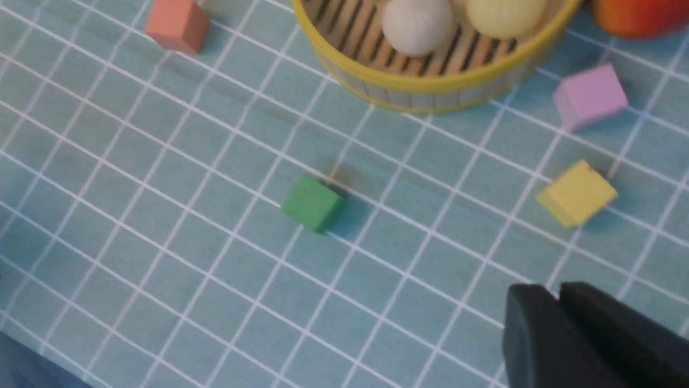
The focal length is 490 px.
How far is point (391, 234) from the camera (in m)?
0.397
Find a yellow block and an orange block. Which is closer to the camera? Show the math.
Yellow block: pixel (579, 193), depth ≈ 34.4 cm
Orange block: pixel (178, 25), depth ≈ 41.9 cm
Depths: 34.4 < 41.9
Closer: yellow block
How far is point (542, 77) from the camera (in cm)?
39.5
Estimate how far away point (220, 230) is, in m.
0.422
